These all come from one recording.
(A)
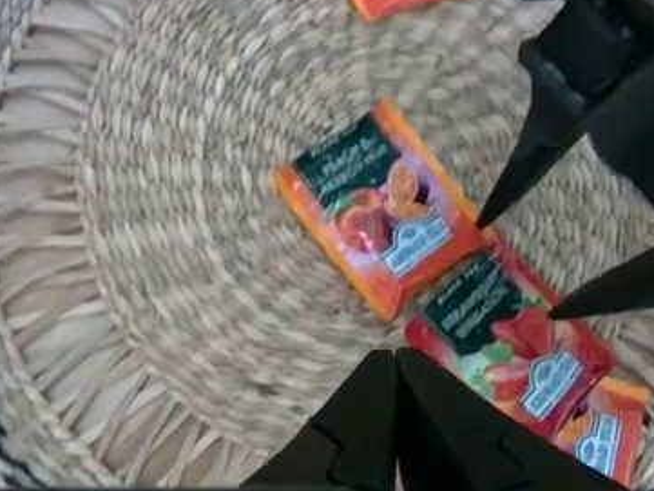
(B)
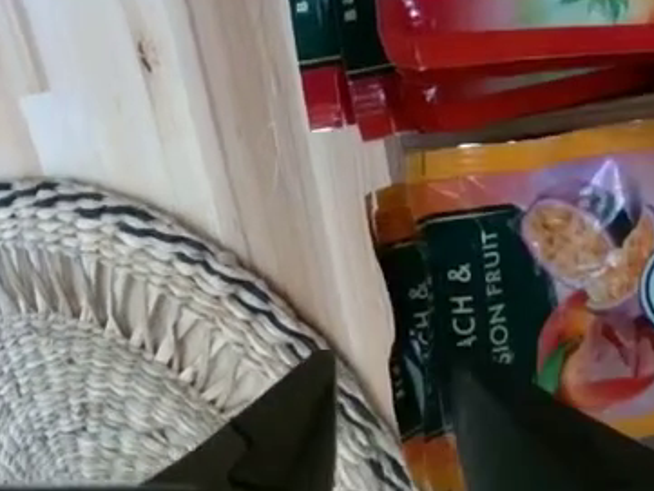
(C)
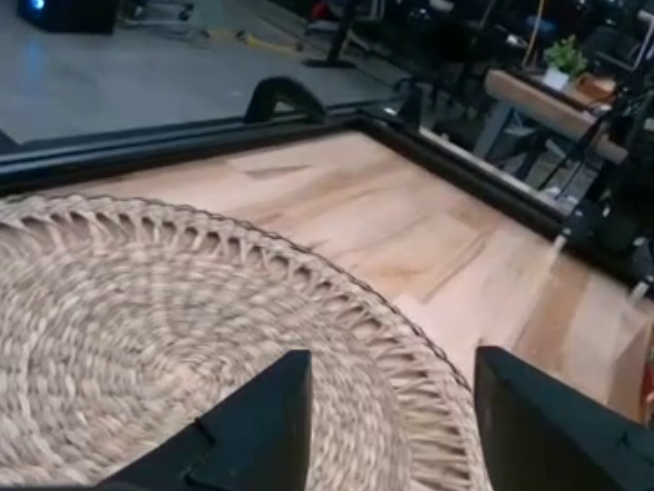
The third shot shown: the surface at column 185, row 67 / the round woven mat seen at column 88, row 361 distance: 365.4 centimeters
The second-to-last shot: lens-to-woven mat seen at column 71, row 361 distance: 27.6 centimeters
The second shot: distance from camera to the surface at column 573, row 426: 7.1 centimeters
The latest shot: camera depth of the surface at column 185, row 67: 368.2 centimeters
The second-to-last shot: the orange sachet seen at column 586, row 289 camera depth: 10.7 centimeters
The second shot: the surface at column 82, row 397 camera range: 28.0 centimeters
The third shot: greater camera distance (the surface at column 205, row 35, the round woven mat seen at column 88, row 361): The surface at column 205, row 35
